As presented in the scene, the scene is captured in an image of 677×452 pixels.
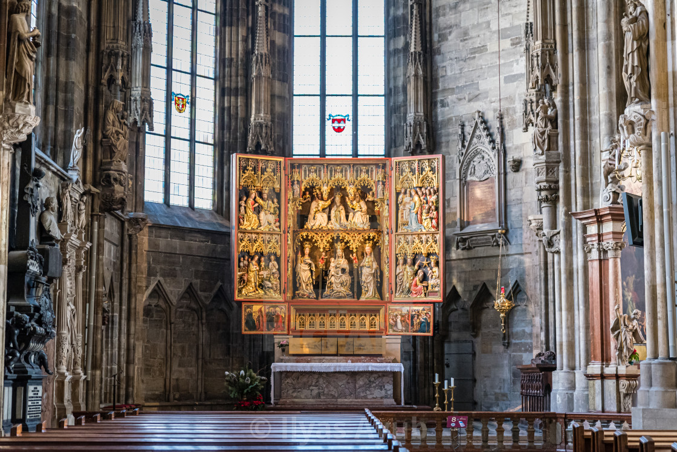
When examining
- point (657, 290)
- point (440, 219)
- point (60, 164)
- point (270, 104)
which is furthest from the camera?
point (270, 104)

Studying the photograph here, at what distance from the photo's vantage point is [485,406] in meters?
22.0

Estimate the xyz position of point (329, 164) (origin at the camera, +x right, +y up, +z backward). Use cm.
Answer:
(-20, 139, -2039)

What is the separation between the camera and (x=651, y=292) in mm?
11320

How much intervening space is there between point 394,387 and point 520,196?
5725 mm

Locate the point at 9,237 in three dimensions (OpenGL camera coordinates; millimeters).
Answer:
(-4319, -155, -11969)

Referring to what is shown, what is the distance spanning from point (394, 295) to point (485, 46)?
7289 mm

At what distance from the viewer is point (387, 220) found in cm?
2045

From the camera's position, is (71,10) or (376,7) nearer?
(71,10)

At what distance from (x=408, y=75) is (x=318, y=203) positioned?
4836mm

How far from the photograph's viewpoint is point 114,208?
1795cm

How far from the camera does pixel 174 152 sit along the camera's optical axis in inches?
912

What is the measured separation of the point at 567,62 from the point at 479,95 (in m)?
6.05

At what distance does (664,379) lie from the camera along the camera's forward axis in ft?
35.7

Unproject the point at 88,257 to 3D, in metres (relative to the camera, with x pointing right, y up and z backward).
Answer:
(-4.81, -0.61, -17.55)

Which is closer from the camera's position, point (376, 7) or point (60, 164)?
point (60, 164)

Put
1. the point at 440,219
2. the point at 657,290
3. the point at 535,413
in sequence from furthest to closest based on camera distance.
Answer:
the point at 440,219
the point at 535,413
the point at 657,290

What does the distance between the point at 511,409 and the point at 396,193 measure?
5.63 m

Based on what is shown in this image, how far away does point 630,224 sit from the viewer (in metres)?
12.1

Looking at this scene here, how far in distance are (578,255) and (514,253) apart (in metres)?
5.32

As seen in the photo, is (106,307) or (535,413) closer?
(535,413)

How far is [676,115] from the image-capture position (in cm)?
1112

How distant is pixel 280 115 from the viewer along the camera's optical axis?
24109 millimetres
